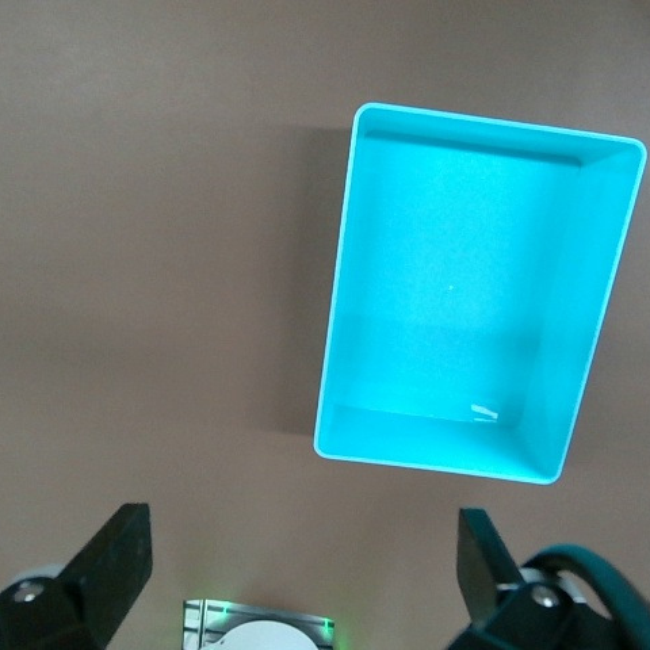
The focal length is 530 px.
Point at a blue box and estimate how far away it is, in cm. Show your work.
Location: (482, 229)
Endpoints: (335, 278), (604, 312)
Size in the image = sqrt((604 - 335)**2 + (312 - 278)**2) = 271 px
Physical size ~ 25.9 cm
Depth = focal length * physical size / size in the image = 530 * 25.9 / 271 = 50.7 cm
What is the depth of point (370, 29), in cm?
49.3
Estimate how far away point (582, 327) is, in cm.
48.7
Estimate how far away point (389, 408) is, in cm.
60.0
